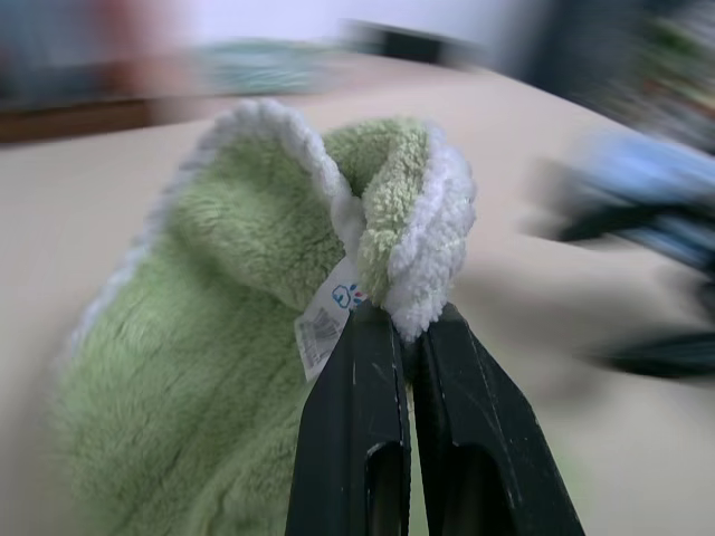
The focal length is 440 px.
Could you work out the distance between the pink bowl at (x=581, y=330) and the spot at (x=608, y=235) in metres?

I can't find the pink bowl in this picture.

What is the direct line distance between the spot at (x=112, y=351) and the spot at (x=123, y=404) in metres?

~0.017m.

Locate the tag and estimate the distance from the camera (metres).

(x=332, y=324), 0.109m

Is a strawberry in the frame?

No.

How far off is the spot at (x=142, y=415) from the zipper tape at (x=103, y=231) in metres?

I can't find the zipper tape in this picture.

What's the camera depth reading for the spot at (x=229, y=229) in metres?

~0.127m.

